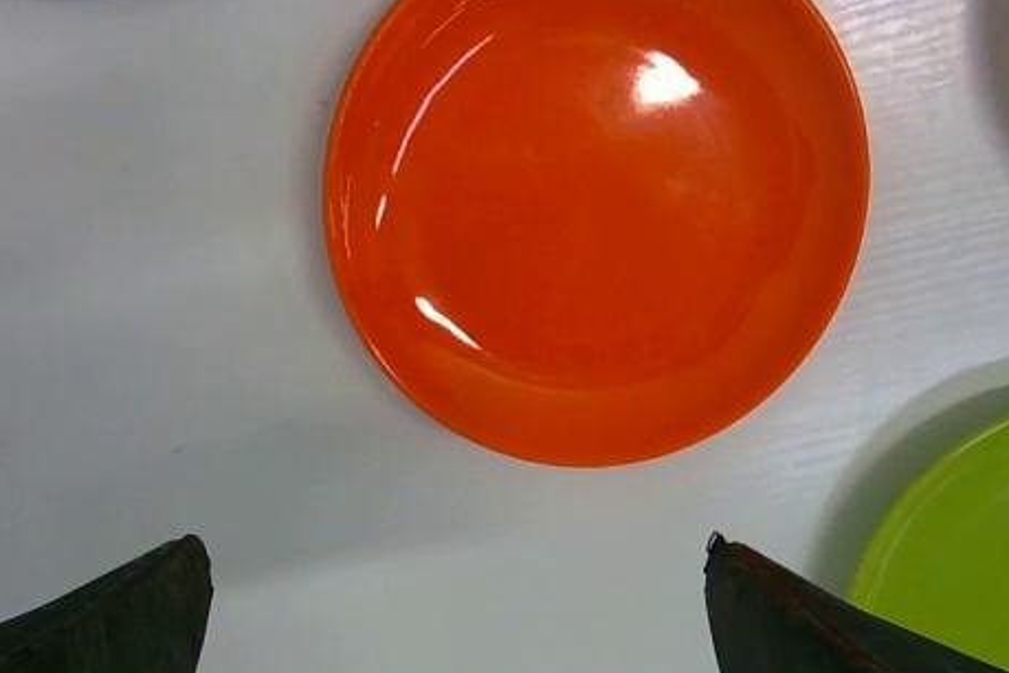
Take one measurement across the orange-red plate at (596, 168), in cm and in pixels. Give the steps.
True span ≈ 15.3 cm
Edge pixels: (324, 195), (867, 195)
Apparent span = 867 − 324 = 543 px
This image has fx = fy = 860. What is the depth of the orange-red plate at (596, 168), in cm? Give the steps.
Depth = focal length × true span / apparent span = 860 × 15.3 / 543 = 24.2 cm
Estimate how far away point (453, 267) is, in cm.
25.6
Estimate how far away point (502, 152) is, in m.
0.245
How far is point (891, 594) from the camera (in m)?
0.299
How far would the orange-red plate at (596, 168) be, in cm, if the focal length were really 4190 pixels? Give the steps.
Depth = focal length × true span / apparent span = 4190 × 15.3 / 543 = 118.1 cm
